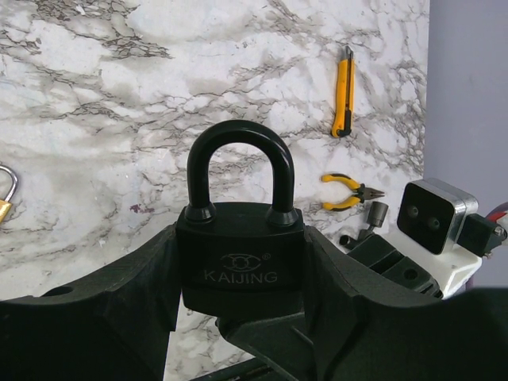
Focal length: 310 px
Check whether the width of the black padlock at column 242, row 249 is under 0.03 m.
=> Nope.
The small brass padlock at column 5, row 205 from the yellow utility knife at column 341, row 128, distance?
=> 0.425 m.
